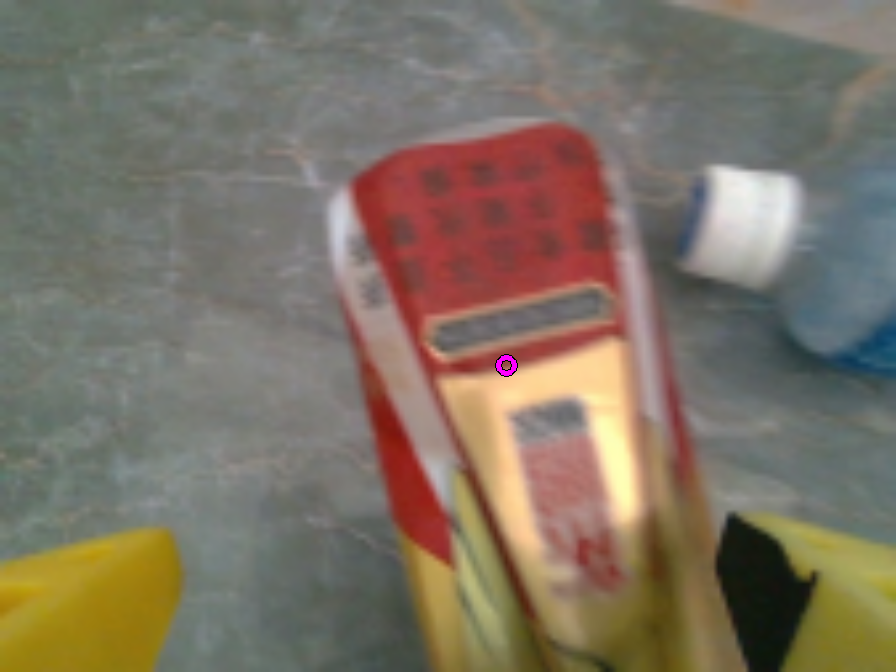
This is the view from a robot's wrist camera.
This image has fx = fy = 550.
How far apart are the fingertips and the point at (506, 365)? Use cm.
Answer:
3.2 centimetres.
